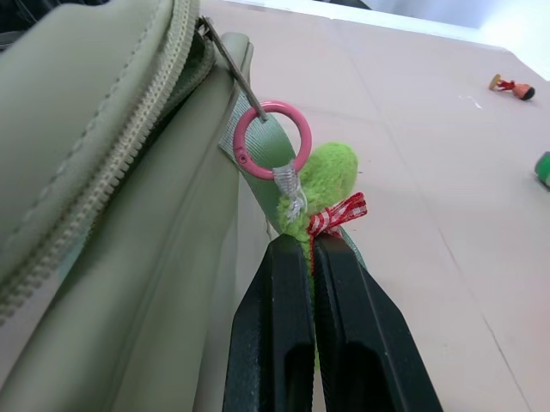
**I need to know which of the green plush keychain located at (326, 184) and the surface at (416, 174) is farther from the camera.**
surface at (416, 174)

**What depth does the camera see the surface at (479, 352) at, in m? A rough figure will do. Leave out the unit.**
0.22

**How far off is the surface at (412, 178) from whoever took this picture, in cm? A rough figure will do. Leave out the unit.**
34

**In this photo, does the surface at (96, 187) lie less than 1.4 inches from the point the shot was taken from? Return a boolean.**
false

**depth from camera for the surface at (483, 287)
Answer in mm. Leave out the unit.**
261

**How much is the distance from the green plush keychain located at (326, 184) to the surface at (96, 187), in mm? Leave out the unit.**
56

